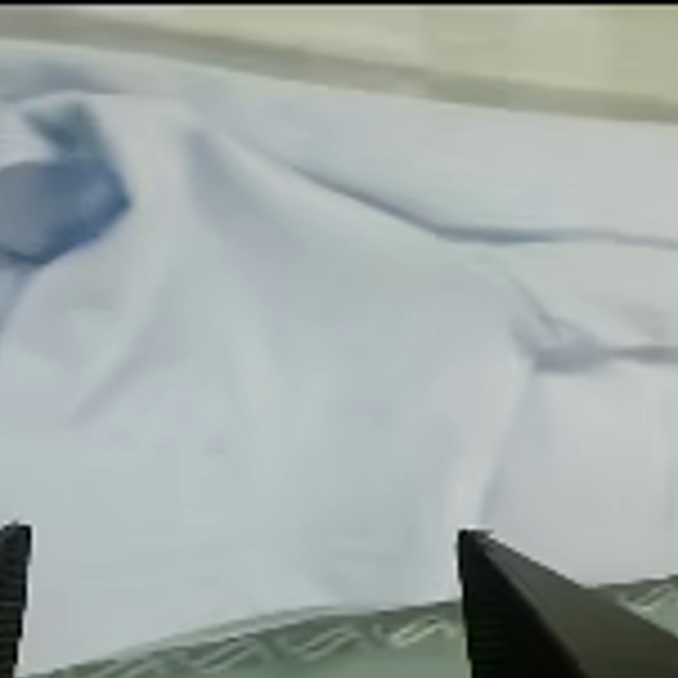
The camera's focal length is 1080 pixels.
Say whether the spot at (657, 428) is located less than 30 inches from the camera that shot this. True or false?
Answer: true
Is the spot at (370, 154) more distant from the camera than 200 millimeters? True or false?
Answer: true
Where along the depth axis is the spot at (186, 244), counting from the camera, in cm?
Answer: 31.8 centimeters or so.
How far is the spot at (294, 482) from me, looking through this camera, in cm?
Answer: Its depth is about 33.6 centimeters.
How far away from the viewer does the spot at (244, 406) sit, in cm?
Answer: 32.7 centimeters or so.
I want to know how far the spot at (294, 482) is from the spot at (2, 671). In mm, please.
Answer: ~228 millimeters
